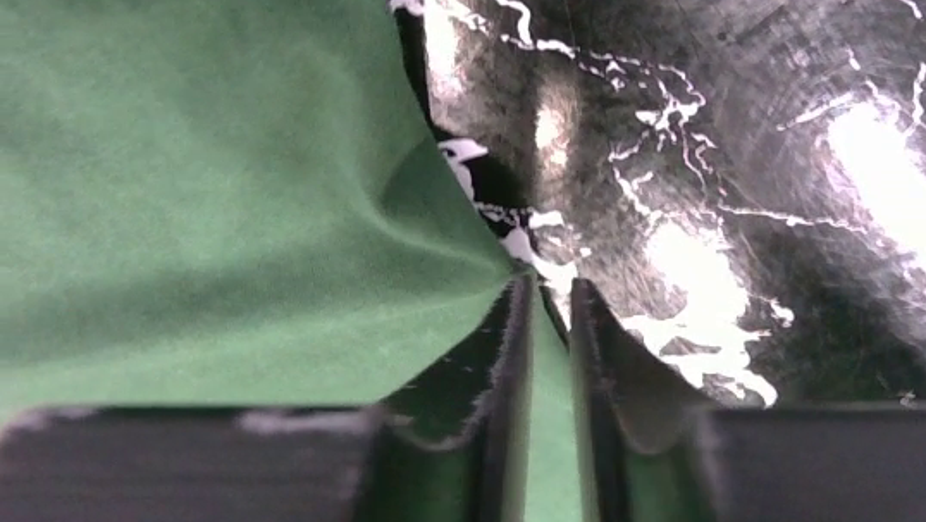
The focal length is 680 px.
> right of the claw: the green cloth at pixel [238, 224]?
no
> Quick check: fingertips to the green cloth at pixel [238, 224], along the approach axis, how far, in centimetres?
1.2
